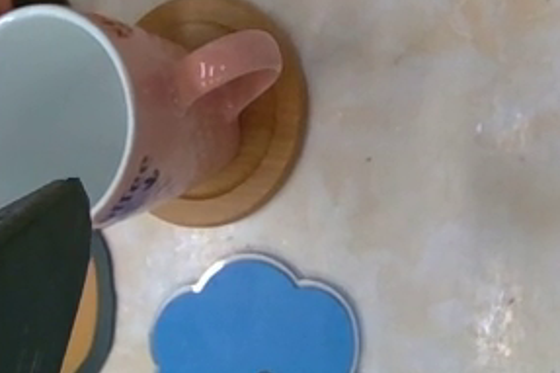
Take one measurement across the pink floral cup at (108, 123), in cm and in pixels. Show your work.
Actual span: about 5.8 cm
Edge pixels: (97, 223), (120, 21)
Span in the image = sqrt((120 - 97)^2 + (223 - 21)^2) = 203 px
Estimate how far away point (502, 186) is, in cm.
29.2
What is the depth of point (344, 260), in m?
0.310
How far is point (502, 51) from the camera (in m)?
0.295
